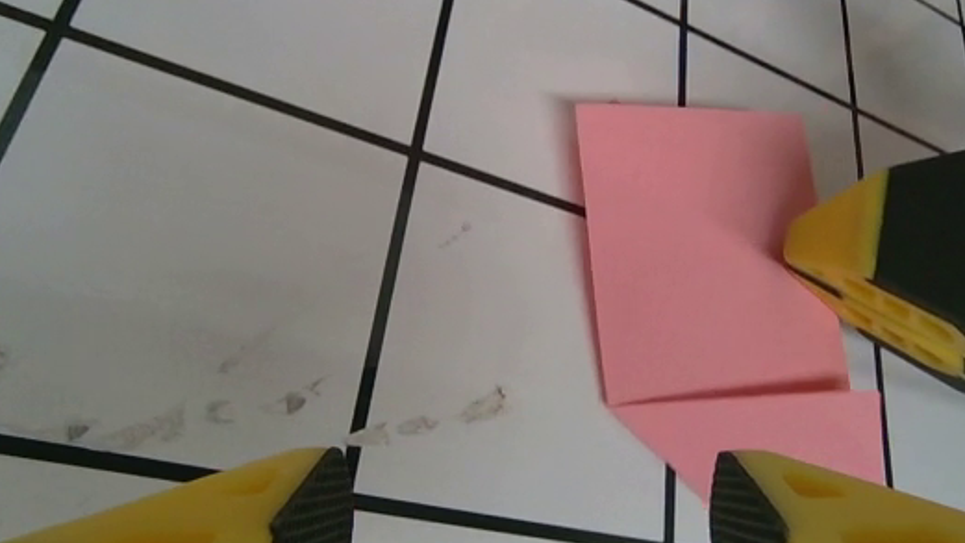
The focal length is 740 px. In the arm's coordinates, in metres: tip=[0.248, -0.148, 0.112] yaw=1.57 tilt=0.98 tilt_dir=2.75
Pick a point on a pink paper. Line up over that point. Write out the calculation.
Pink paper: pixel (823, 429)
Spot straight below the gripper: (321, 508)
Offset right in the picture ≈ 0.173 m
Offset up in the picture ≈ 0.028 m
Picture right, in the arm's axes = (cos(yaw), sin(yaw)) = (cos(1.57), sin(1.57)) = (0.001, 1.000)
Picture up, in the arm's axes = (-sin(yaw), cos(yaw)) = (-1.000, 0.001)
Move = offset right × picture right + offset up × picture up = 0.173 × (0.001, 1.000) + 0.028 × (-1.000, 0.001) = (-0.028, 0.173) m
Goal = tip + move = (0.248, -0.148) + (-0.028, 0.173) = (0.220, 0.025) m
Length of the move = √((-0.028)² + 0.173²) = 0.175 m
Lined up already (within 0.02 m)? 0.175 ≥ 0.02, so no
